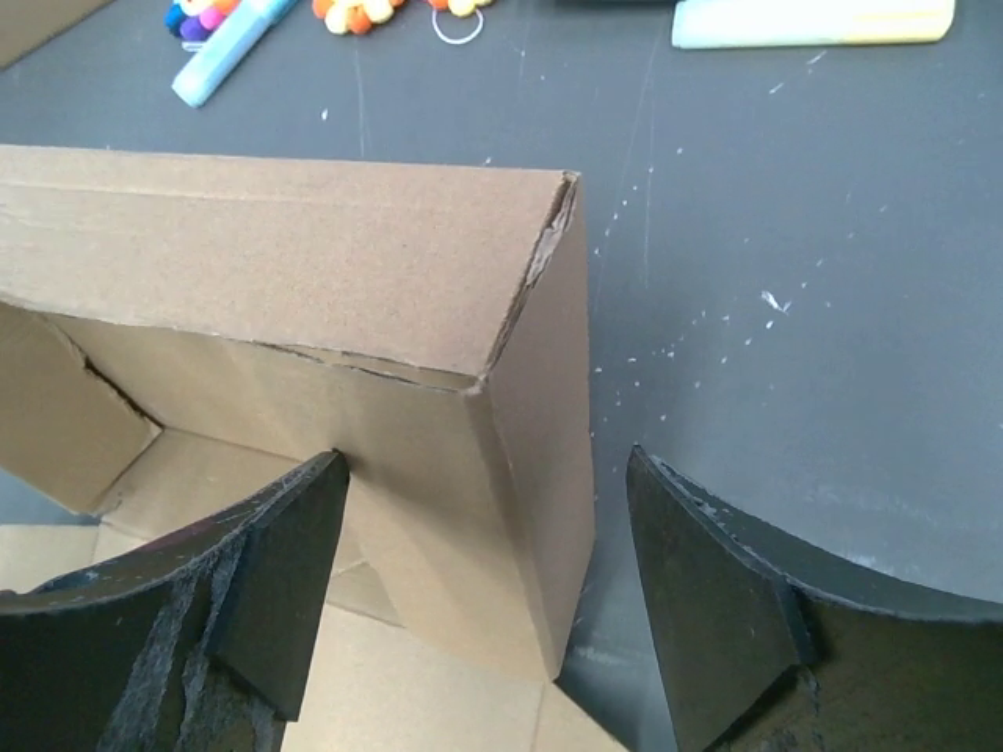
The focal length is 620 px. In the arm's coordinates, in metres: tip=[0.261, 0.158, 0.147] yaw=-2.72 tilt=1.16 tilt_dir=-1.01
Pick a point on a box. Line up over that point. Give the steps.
Box: pixel (217, 320)
Where the gripper would land: (486, 464)
Offset right in the picture ≈ -0.044 m
Offset up in the picture ≈ 0.025 m
Picture right, in the arm's axes = (cos(yaw), sin(yaw)) = (cos(-2.72), sin(-2.72)) = (-0.912, -0.409)
Picture up, in the arm's axes = (-sin(yaw), cos(yaw)) = (0.409, -0.912)
Move = offset right · picture right + offset up · picture up = -0.044 · (-0.912, -0.409) + 0.025 · (0.409, -0.912) = (0.050, -0.005) m
New position = tip + move = (0.261, 0.158) + (0.050, -0.005) = (0.311, 0.153) m
Length of the move = √(0.050² + (-0.005)²) = 0.050 m
Lined up before the move (within 0.02 m)? 0.050 ≥ 0.02, so no
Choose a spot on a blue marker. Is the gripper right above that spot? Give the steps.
Blue marker: pixel (248, 30)
Where the gripper would land: (486, 464)
Offset right in the picture ≈ -0.193 m
Offset up in the picture ≈ 0.290 m
Picture right, in the arm's axes = (cos(yaw), sin(yaw)) = (cos(-2.72), sin(-2.72)) = (-0.912, -0.409)
Picture up, in the arm's axes = (-sin(yaw), cos(yaw)) = (0.409, -0.912)
Move = offset right · picture right + offset up · picture up = -0.193 · (-0.912, -0.409) + 0.290 · (0.409, -0.912) = (0.295, -0.186) m
New position = tip + move = (0.261, 0.158) + (0.295, -0.186) = (0.556, -0.028) m
Length of the move = √(0.295² + (-0.186)²) = 0.349 m
Lined up (within 0.02 m)? 0.349 ≥ 0.02, so no
